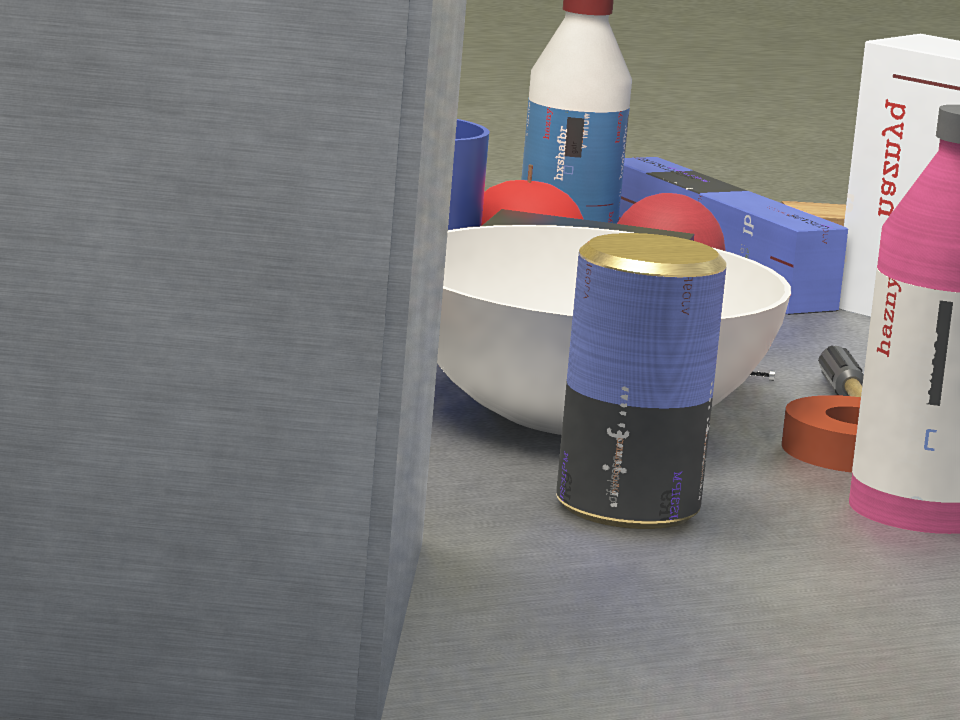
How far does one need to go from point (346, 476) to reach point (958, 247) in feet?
1.317

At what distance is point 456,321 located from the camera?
1410 millimetres

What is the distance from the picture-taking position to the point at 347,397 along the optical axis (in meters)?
1.014

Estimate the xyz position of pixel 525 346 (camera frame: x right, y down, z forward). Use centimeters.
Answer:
(2.1, -0.6, 139.2)

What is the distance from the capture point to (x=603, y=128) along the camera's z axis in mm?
1758

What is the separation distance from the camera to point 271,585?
1033mm

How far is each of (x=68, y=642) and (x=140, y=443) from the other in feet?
0.258

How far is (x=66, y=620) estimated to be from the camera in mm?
1041

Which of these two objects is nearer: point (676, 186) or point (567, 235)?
point (567, 235)

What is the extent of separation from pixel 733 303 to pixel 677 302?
242mm

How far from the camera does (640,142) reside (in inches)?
87.45

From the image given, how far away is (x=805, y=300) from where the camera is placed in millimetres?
1734

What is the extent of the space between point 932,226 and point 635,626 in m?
0.251

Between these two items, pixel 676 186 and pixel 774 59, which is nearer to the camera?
pixel 676 186

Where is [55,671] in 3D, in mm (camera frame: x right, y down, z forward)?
(-150, 110, 1046)

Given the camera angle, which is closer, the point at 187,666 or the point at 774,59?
the point at 187,666

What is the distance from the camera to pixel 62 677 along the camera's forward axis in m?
1.046
